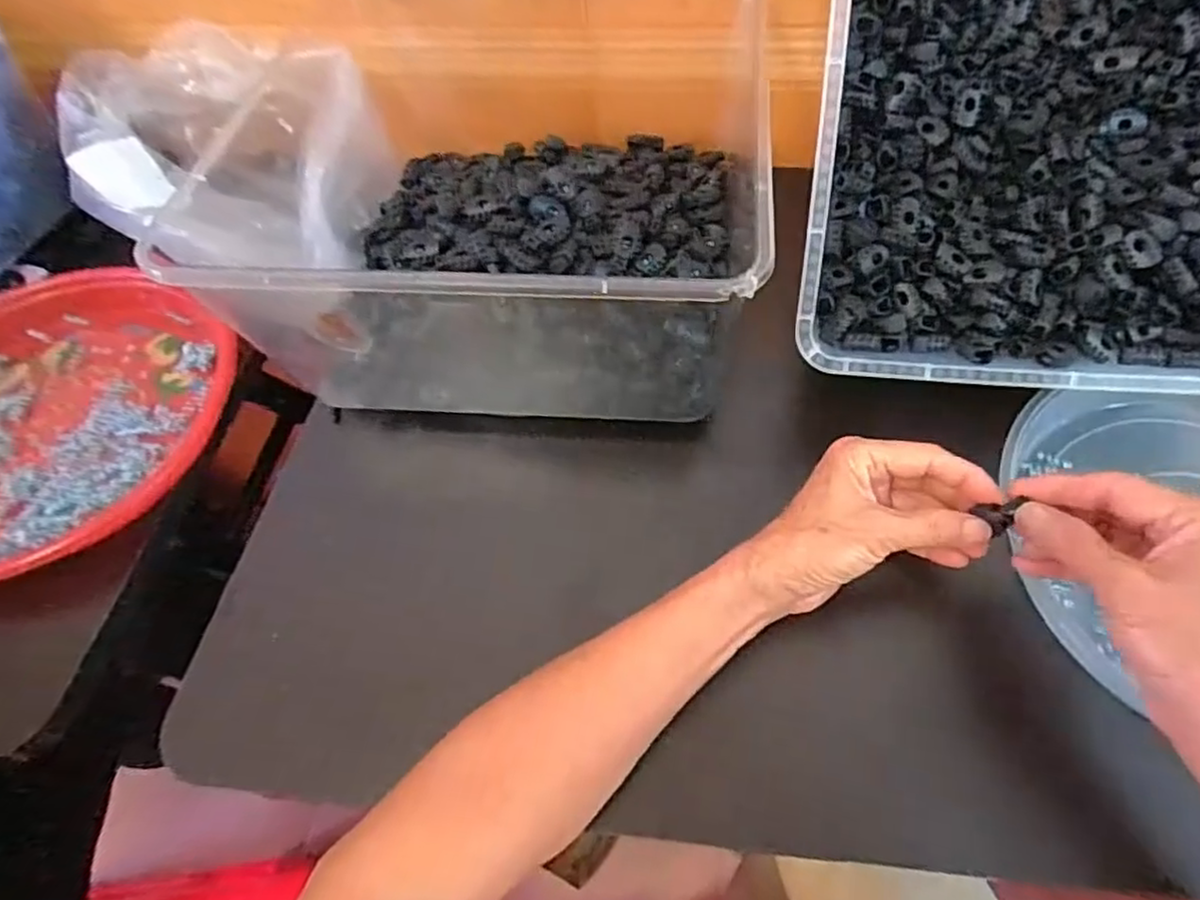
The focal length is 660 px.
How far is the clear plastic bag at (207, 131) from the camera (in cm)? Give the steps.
Opposite edges: (59, 146), (391, 146)
Actual span ≈ 25.0 cm
Span in the image = 391 - 59 = 332 px
Distance from the camera = focal length · actual span / span in the image = 660 · 25.0 / 332 = 49.7 cm
